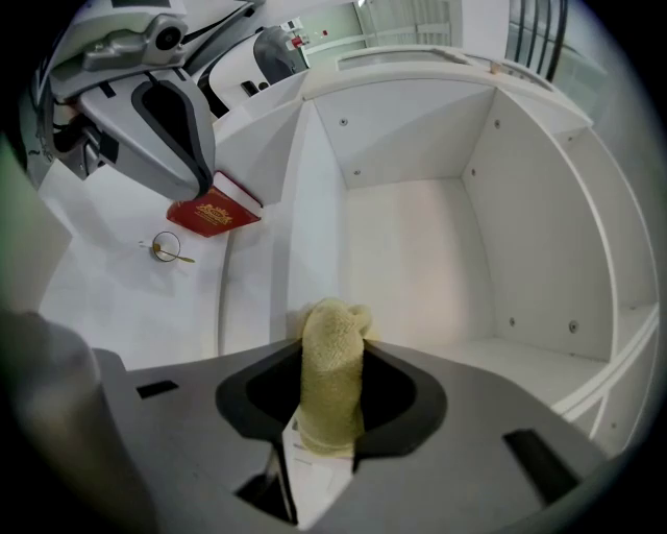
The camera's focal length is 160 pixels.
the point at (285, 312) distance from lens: 10.1 centimeters
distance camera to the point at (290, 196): 12.5 centimeters
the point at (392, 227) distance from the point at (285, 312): 31.1 centimeters
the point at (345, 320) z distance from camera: 8.1 centimeters
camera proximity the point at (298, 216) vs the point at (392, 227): the point at (298, 216)
